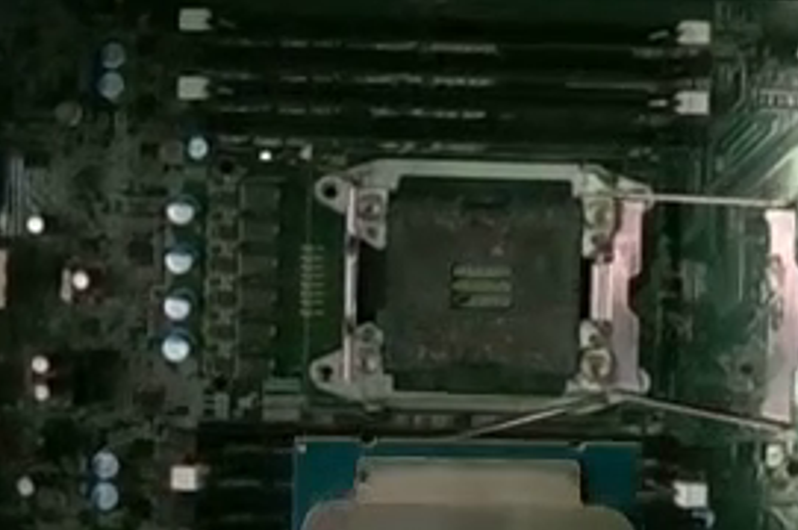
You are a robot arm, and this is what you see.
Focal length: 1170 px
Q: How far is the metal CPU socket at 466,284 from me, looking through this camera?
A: 35.5cm
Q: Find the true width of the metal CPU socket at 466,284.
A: 8.6cm
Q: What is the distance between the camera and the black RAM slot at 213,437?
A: 35.2cm
